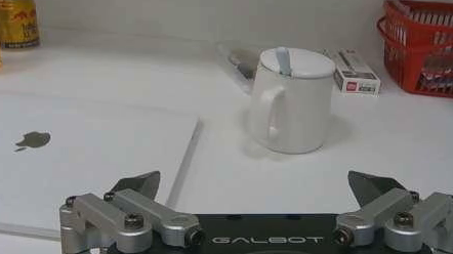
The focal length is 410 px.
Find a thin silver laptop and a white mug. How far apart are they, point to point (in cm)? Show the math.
Thin silver laptop: pixel (39, 154), depth ≈ 39.3 cm
White mug: pixel (294, 101), depth ≈ 42.3 cm
Offset across the image ≈ 25.9 cm
Depth offset = 42.3 - 39.3 = 3.0 cm
Straight-line distance = √(offset across the image² + depth offset²) = √(25.9² + 3.0²) = 26.1 cm
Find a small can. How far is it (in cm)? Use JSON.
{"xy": [13, 19], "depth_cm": 64.5}
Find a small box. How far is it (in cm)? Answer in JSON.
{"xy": [355, 74], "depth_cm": 62.5}
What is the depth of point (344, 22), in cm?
75.6
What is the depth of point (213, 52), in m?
0.733
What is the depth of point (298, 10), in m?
0.754
